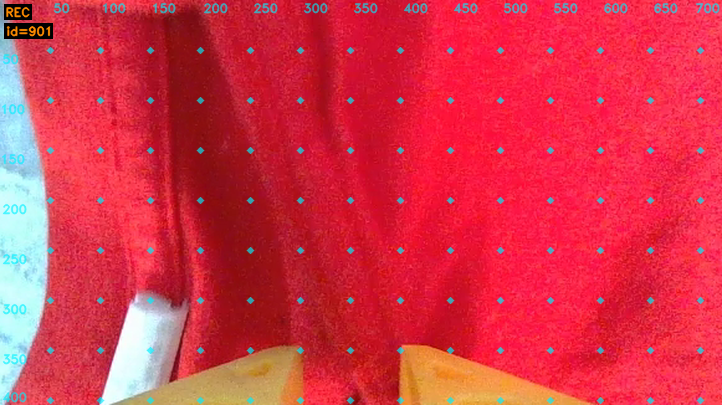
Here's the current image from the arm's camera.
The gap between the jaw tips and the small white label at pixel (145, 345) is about 40 millimetres.
